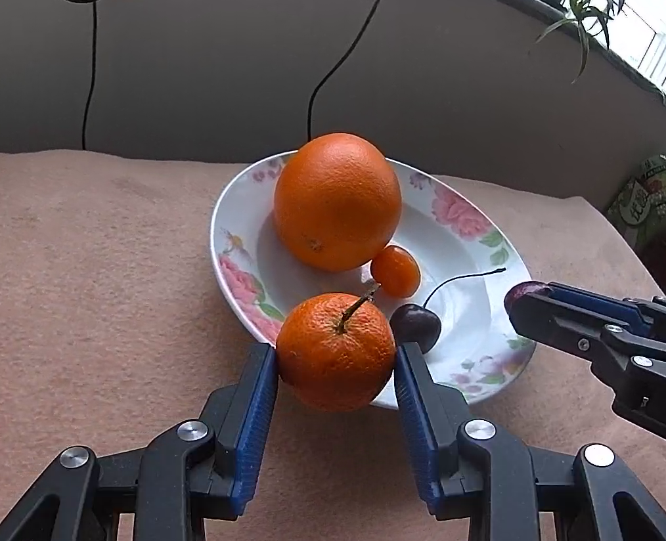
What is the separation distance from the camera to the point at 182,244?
207 mm

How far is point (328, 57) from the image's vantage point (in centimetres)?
36.0

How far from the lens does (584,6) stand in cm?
28.5

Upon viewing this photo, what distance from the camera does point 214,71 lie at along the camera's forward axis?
0.337 meters

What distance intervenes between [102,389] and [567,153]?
0.676 metres

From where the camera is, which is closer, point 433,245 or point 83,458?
point 83,458

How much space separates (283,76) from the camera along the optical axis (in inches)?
14.20

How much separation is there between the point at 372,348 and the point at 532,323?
0.085 metres

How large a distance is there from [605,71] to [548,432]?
553 millimetres

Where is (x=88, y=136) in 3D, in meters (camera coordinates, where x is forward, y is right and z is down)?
(0.341, -0.249, -0.133)

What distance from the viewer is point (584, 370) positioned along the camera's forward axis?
0.735ft

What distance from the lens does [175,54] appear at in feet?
1.026

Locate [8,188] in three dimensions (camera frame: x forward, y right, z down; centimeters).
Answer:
(18.9, -20.3, -4.8)

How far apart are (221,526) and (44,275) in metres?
0.143

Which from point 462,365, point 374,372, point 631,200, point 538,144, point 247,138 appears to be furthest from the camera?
point 631,200

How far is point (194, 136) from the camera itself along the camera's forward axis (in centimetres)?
38.0

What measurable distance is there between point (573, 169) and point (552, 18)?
29.2 centimetres

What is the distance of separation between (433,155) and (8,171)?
0.460m

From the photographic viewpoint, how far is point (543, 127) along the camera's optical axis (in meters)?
0.506

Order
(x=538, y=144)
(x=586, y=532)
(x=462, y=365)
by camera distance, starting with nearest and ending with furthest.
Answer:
(x=586, y=532), (x=462, y=365), (x=538, y=144)

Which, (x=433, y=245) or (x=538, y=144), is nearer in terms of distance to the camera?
(x=433, y=245)

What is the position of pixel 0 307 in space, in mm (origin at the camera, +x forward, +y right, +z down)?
(143, -157, 20)

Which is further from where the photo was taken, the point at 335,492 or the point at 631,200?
the point at 631,200
